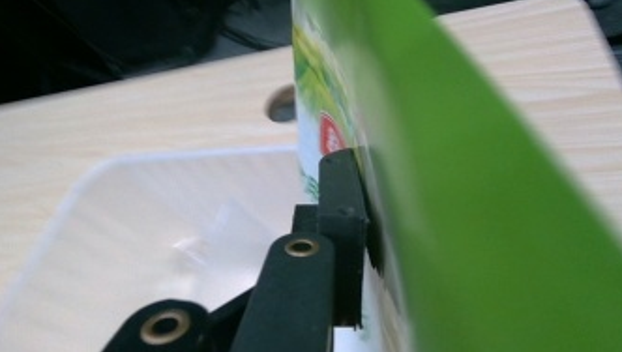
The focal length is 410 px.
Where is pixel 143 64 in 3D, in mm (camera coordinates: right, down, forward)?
(-704, -470, 1714)

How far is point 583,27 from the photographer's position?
0.30 metres

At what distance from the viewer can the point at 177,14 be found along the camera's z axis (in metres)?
1.58

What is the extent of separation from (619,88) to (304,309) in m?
0.30

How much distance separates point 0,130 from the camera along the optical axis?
53.7 centimetres

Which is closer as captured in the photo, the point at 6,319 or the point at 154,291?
the point at 6,319

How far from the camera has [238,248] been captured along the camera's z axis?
0.822ft

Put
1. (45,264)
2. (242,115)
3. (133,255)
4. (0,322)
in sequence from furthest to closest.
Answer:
(242,115), (133,255), (45,264), (0,322)

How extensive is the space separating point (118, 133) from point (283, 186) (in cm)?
28.5

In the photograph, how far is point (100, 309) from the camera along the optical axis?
25.6cm

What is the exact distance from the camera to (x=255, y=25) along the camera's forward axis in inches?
66.54

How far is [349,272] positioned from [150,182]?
0.697 ft

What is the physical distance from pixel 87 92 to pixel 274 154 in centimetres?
41.5

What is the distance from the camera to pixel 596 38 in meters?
0.29

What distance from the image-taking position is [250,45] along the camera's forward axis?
5.347 ft

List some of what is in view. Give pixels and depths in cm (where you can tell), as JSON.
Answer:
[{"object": "pouch", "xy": [489, 216]}, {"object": "tray", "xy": [117, 244], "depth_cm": 27.0}]

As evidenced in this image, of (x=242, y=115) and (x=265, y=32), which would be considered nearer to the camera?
(x=242, y=115)

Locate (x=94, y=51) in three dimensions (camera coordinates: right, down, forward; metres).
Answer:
(-0.841, -0.486, 1.587)
